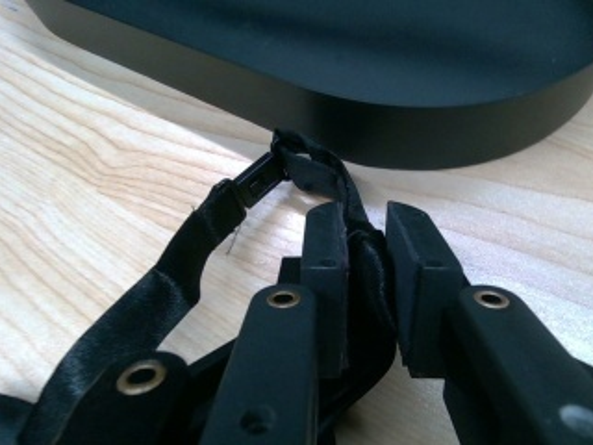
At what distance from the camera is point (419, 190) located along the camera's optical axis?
13.0 cm

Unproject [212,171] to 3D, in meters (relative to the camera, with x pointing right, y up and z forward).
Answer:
(-0.030, 0.018, 0.148)

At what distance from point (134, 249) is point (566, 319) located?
132 mm

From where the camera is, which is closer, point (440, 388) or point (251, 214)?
point (440, 388)

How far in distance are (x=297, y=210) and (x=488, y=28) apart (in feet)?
0.375

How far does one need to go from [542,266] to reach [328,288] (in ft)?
0.245

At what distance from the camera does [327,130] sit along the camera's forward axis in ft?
0.407

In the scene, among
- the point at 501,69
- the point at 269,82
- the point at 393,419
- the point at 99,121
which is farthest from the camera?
the point at 99,121

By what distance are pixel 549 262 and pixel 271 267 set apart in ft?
0.271

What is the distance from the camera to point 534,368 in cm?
5.2

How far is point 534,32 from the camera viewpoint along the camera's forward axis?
0.152 meters

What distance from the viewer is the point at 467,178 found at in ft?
0.422

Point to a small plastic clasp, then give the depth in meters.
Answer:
[252,182], 0.119 meters

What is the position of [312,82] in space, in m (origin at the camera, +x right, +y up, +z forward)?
(0.006, 0.055, 0.159)

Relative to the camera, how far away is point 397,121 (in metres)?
0.113

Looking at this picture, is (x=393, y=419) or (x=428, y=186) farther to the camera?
(x=428, y=186)

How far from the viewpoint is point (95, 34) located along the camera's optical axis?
6.82 inches

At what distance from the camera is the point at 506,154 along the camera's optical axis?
0.424 ft
